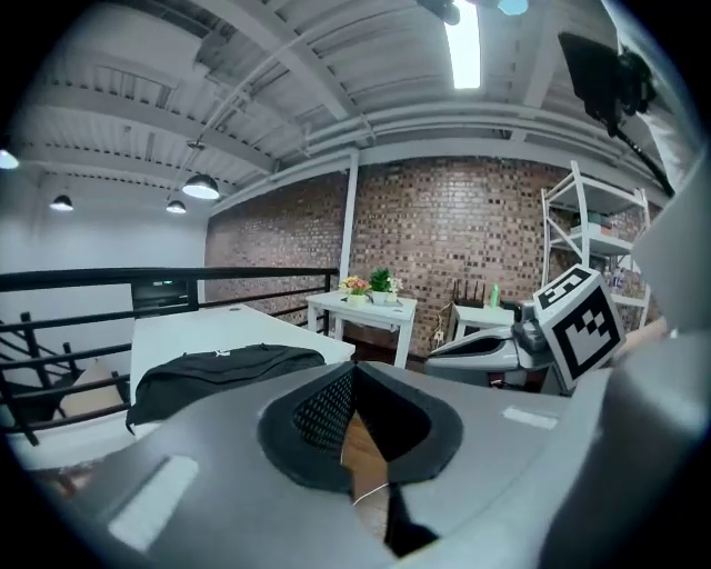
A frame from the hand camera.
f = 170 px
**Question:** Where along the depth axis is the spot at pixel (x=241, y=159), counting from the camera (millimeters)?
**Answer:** 2088

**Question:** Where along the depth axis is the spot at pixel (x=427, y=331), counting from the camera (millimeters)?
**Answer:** 1699

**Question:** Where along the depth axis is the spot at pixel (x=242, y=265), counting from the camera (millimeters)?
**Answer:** 3334

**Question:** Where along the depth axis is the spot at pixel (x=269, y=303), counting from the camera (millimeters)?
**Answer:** 2902

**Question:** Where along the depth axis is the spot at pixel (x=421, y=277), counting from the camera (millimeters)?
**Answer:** 1711

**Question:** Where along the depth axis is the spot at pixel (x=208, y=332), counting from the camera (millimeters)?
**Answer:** 495

